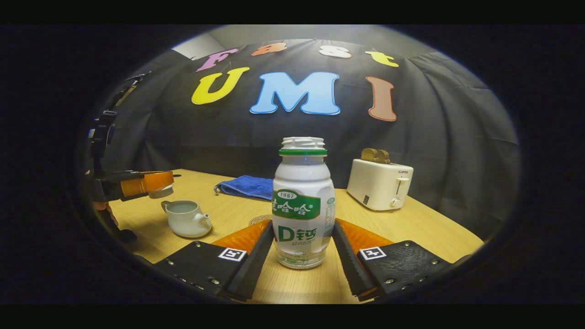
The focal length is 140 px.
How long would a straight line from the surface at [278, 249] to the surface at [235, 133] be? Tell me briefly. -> The 3D distance between the surface at [278, 249] and the surface at [235, 133] comes to 54.5 centimeters.
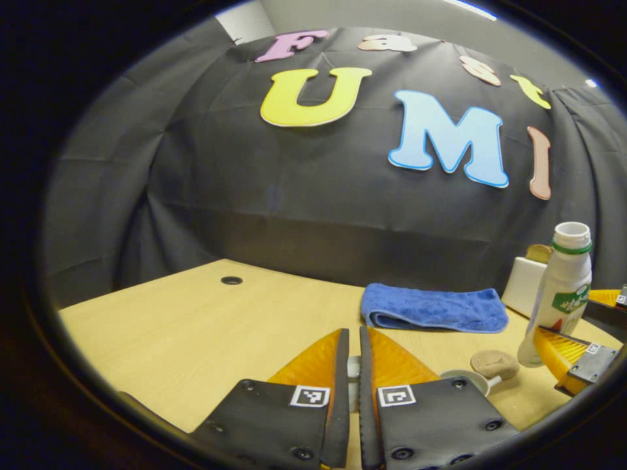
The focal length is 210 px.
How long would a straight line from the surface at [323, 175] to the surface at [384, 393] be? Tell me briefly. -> The 3D distance between the surface at [323, 175] and the surface at [384, 393] comes to 62.7 centimeters.
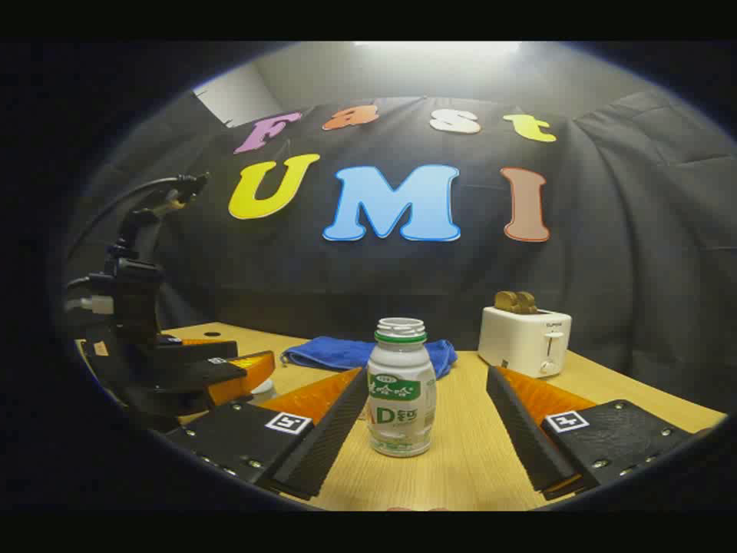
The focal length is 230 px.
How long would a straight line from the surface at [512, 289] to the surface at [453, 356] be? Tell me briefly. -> The 3D distance between the surface at [512, 289] and the surface at [453, 356] comes to 25.5 centimeters.
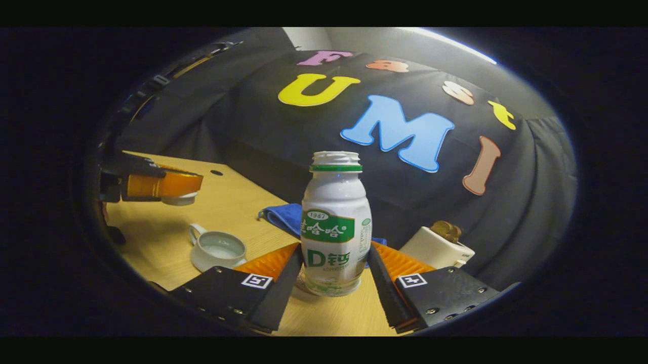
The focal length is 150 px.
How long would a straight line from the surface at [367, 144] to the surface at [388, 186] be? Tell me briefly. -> The 3D distance between the surface at [367, 144] and the surface at [388, 186] comes to 16.7 centimeters.
